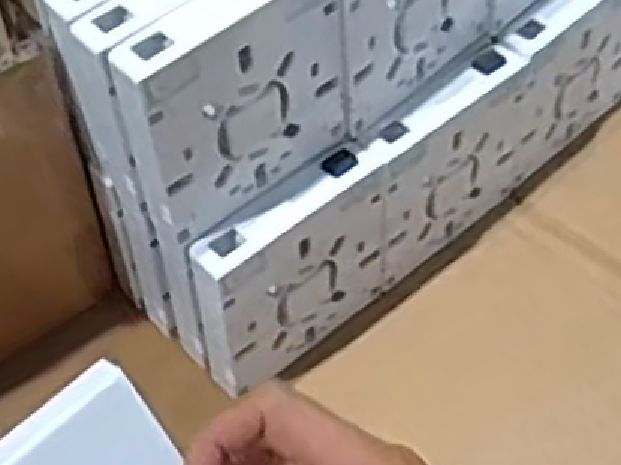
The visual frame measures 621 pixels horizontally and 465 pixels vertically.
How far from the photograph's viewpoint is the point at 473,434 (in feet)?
1.460

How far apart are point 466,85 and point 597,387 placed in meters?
0.138

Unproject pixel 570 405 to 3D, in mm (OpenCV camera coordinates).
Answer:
(107, 71, 456)

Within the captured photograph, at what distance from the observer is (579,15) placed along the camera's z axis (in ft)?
1.573

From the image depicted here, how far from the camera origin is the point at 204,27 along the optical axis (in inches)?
13.80

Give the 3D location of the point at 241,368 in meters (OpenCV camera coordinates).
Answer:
(-0.029, 0.055, 0.437)

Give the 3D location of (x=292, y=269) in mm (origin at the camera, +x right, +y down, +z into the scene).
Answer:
(-8, 15, 425)

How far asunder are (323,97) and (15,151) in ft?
0.392

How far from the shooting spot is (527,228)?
1.681 ft

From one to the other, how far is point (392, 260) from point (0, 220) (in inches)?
6.77

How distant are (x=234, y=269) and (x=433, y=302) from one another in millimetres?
117

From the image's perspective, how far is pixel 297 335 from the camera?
45.6cm

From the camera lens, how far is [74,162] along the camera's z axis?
0.426m

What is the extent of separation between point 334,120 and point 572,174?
16.5 cm

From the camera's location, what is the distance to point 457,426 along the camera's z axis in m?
0.447

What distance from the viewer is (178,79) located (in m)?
0.349

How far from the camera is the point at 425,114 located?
0.442m

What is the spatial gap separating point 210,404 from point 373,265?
94 millimetres
